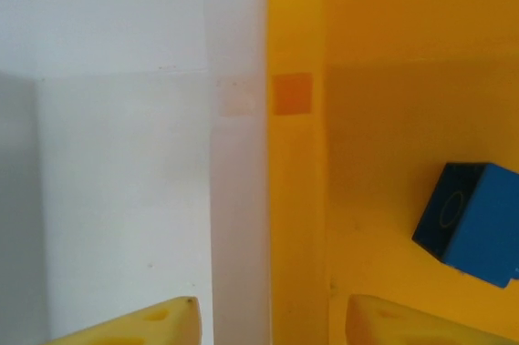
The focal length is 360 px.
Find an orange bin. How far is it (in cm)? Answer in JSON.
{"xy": [410, 66], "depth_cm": 12.7}
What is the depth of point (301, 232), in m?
0.061
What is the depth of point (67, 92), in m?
0.146
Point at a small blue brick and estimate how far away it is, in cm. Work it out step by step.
Position in the image: (484, 212)
Edges: (463, 271), (509, 171)
Apparent size = √((509 - 463)² + (271 - 171)²) = 110 px
True size ≈ 3.1 cm
Depth = focal length × true size / apparent size = 360 × 3.1 / 110 = 10.1 cm
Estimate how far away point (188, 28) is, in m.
0.133
